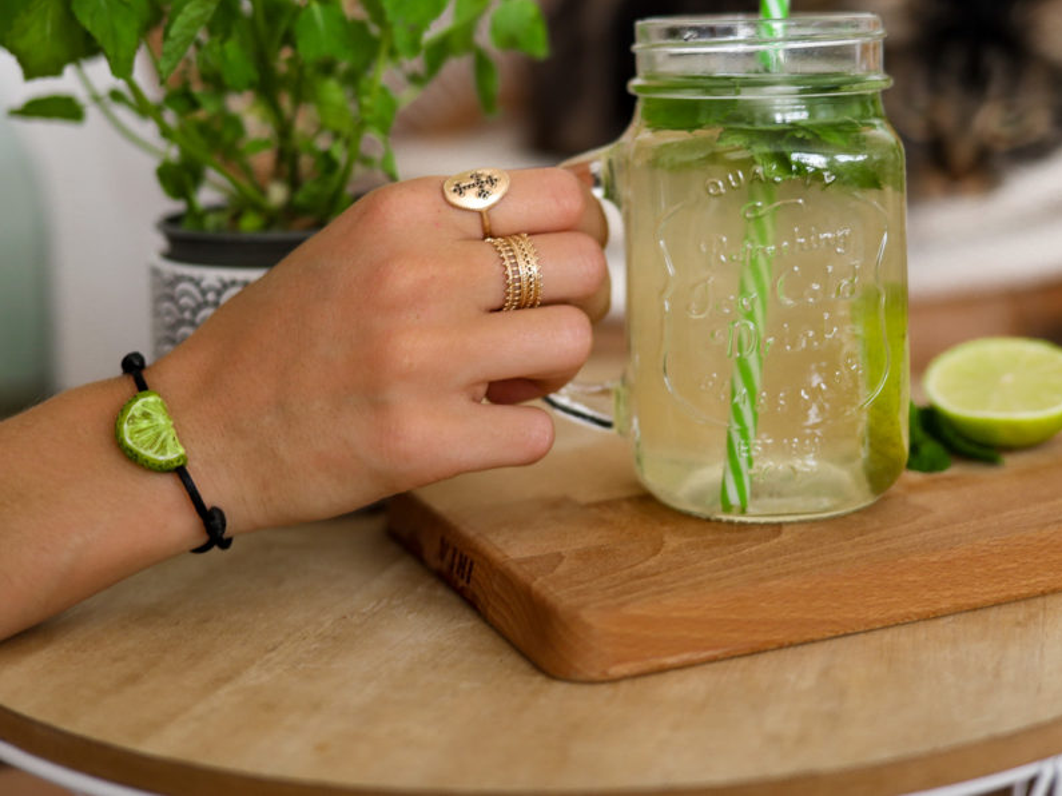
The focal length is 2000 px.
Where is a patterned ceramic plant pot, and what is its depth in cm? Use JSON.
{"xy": [206, 274], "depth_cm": 60.8}
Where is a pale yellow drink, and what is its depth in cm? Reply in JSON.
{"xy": [766, 289], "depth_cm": 54.1}
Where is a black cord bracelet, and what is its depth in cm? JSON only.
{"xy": [183, 472], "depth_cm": 52.7}
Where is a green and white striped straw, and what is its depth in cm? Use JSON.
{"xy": [759, 190], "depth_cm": 54.0}
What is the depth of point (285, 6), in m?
0.60
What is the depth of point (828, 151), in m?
0.54
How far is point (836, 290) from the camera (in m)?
0.55
